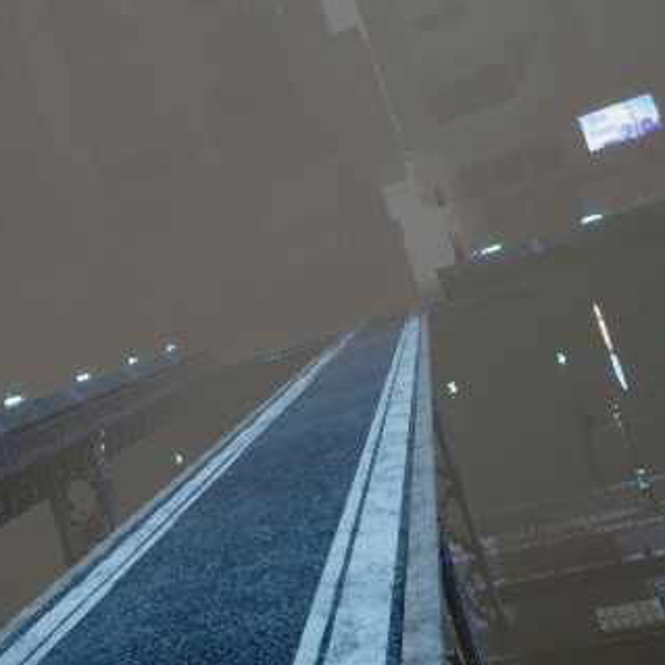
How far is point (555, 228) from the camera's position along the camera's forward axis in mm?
53322

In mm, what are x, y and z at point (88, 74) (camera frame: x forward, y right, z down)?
(53084, -20933, -22176)

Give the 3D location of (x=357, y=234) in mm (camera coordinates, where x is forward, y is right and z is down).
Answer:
(55155, 1817, -8298)

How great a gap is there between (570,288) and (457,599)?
28.3 m

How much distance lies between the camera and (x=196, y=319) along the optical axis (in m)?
57.3

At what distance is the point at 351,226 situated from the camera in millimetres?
55145

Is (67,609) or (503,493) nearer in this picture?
(67,609)

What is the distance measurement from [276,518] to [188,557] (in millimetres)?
1218

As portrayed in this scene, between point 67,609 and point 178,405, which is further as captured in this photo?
point 178,405

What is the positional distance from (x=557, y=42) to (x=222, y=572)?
5416 centimetres

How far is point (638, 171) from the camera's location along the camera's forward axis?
52017 mm

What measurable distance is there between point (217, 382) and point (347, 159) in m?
23.2

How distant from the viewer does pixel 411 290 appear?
198 feet

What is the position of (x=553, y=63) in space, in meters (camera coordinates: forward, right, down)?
(52.04, 16.81, -20.99)

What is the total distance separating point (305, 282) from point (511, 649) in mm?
34054

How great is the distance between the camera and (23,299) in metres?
59.3

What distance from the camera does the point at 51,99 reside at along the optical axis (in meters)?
57.6

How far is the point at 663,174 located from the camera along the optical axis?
51.9 metres

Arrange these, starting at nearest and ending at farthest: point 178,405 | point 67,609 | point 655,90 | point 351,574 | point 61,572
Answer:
point 351,574
point 67,609
point 178,405
point 61,572
point 655,90

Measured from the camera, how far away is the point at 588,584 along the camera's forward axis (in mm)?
30038

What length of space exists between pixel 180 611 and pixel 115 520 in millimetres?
25469

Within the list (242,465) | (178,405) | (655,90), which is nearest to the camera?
(242,465)

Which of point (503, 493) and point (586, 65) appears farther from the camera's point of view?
point (586, 65)
